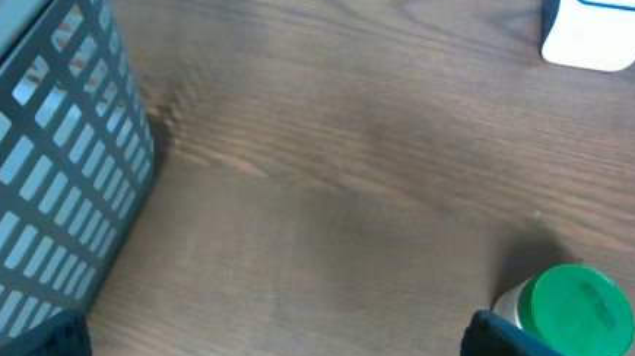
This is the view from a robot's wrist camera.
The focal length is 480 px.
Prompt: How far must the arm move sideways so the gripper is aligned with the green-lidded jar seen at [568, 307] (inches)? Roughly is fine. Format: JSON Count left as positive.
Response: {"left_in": -8}

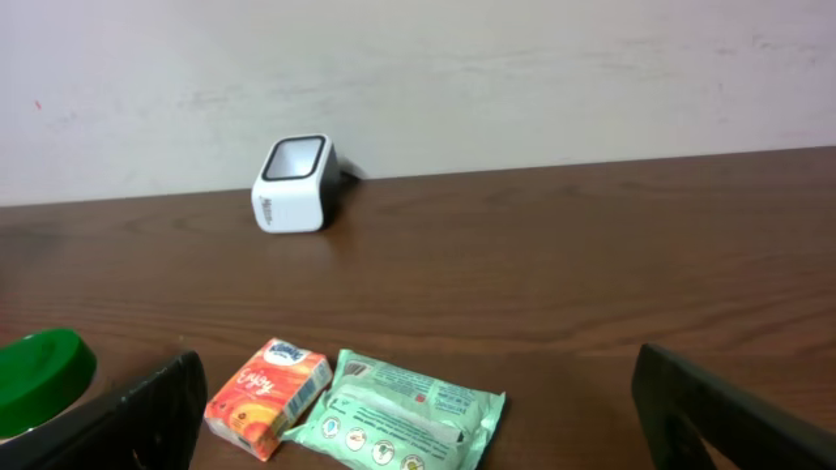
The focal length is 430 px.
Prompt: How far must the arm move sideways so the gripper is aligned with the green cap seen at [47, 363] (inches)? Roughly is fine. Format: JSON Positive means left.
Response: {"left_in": 9}

